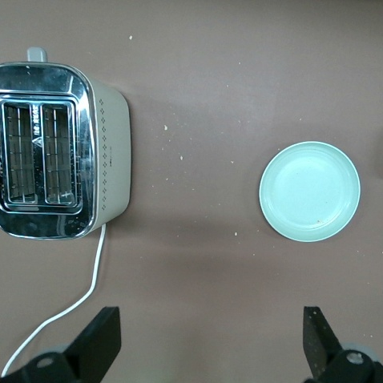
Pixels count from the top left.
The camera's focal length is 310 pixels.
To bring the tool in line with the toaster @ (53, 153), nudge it left.
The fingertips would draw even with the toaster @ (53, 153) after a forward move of 28.7 centimeters.
